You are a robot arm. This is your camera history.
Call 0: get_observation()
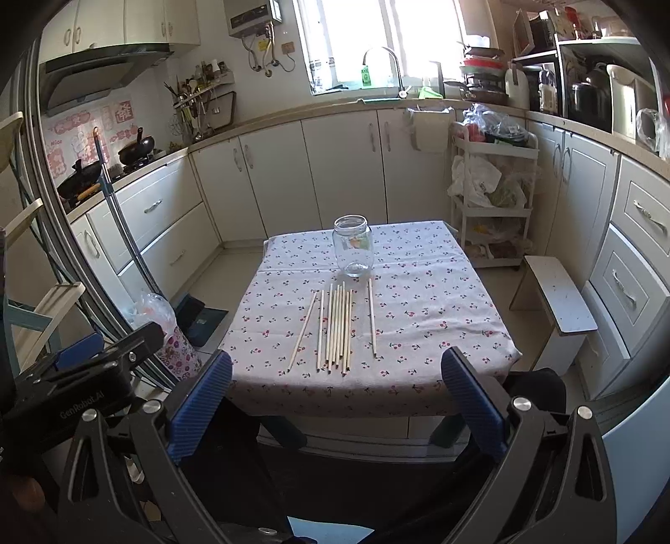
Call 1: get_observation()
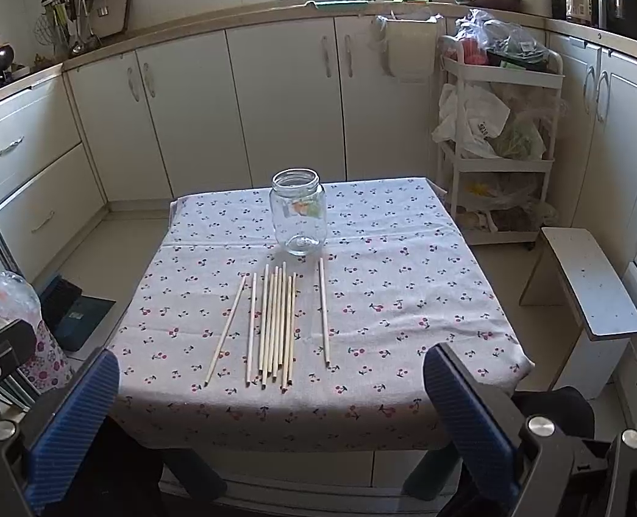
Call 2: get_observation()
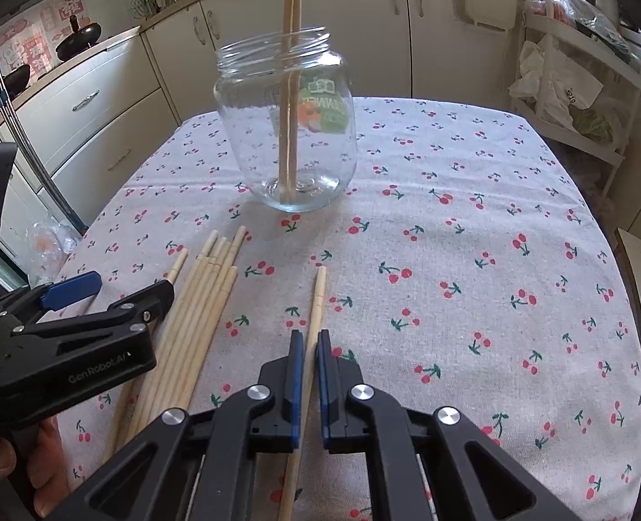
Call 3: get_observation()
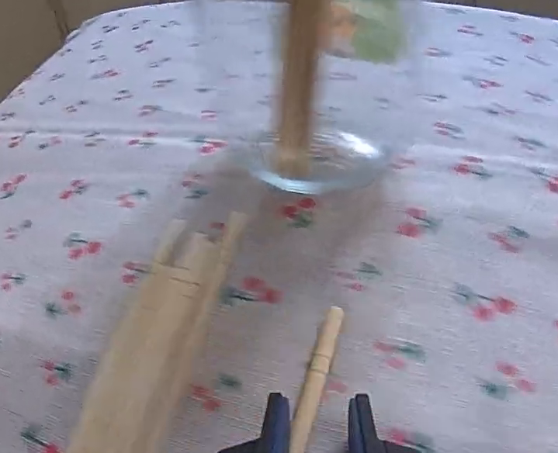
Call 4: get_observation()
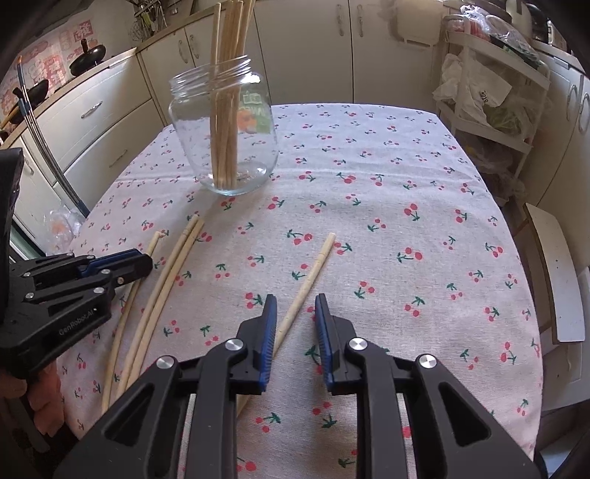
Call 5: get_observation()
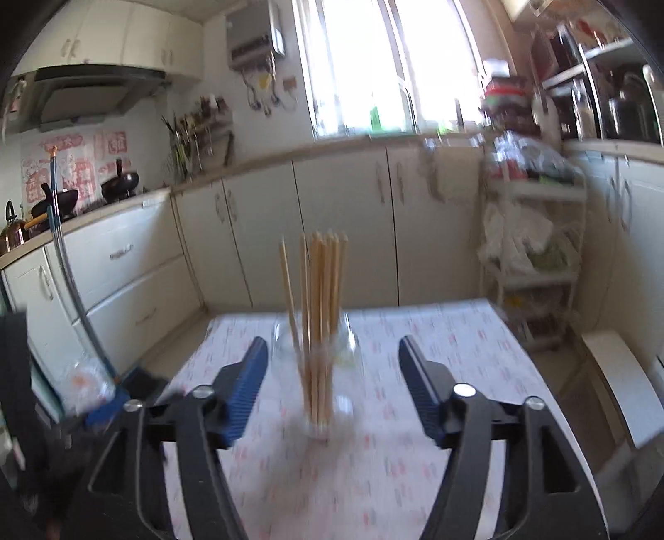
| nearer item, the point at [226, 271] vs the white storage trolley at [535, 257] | white storage trolley at [535, 257] |
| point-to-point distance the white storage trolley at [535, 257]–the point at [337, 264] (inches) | 28.9 |
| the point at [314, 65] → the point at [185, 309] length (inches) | 67.5 |
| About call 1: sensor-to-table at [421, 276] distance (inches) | 20.7 |
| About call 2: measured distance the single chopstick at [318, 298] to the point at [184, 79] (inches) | 52.6 |
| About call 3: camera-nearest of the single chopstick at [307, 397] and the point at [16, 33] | single chopstick at [307, 397] |
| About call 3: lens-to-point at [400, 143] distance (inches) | 8.3 |
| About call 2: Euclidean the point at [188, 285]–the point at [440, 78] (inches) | 36.6 |
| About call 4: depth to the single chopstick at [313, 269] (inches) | 5.8 |
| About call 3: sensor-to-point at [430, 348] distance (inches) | 5.5 |
